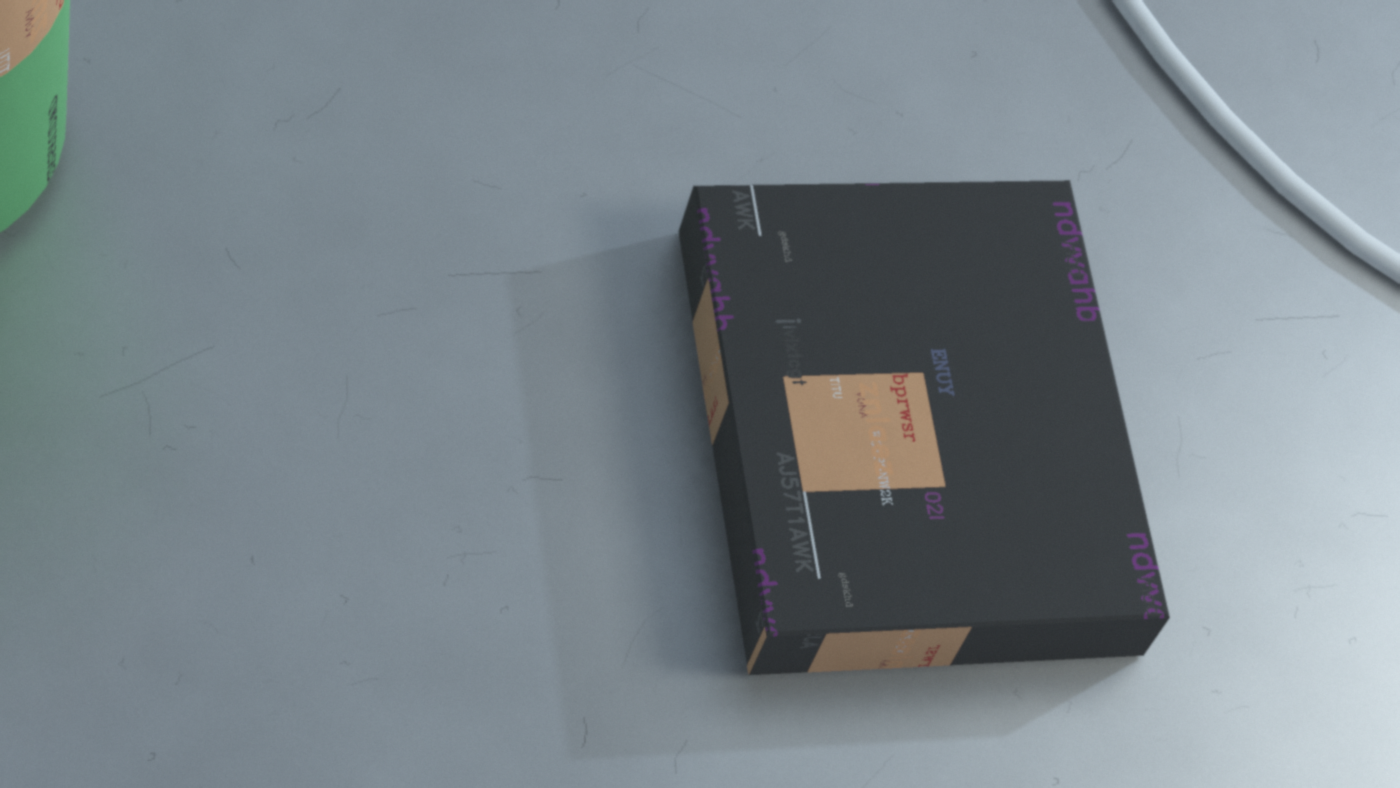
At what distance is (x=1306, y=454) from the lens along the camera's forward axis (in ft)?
2.63

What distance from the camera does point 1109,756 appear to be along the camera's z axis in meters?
0.75

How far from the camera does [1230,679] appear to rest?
0.77m

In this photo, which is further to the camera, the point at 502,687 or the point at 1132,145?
the point at 1132,145

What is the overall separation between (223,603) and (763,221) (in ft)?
0.52

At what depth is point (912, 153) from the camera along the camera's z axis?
825 millimetres

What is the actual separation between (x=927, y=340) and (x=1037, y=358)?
0.03 meters

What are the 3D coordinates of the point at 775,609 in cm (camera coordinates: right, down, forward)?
(1.7, 4.8, 72.8)

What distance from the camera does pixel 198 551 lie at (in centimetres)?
73.3

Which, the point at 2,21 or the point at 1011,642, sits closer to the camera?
the point at 2,21

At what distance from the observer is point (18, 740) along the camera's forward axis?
2.305 feet

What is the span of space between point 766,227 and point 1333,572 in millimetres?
159

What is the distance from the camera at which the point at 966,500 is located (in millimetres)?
751

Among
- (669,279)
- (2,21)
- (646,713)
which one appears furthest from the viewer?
(669,279)

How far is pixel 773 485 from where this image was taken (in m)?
0.74

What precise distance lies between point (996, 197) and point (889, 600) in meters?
0.12

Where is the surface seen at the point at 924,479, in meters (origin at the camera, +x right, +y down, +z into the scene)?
(0.052, 0.020, 0.752)
